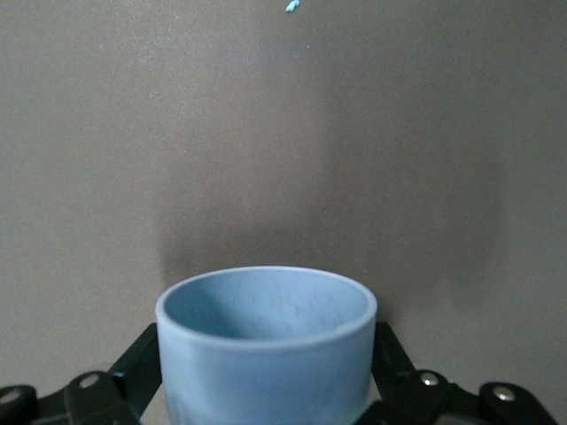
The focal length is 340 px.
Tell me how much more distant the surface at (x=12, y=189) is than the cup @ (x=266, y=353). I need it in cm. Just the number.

7.8

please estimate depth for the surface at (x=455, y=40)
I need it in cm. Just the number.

16.1

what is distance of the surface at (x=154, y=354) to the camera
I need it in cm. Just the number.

13.4

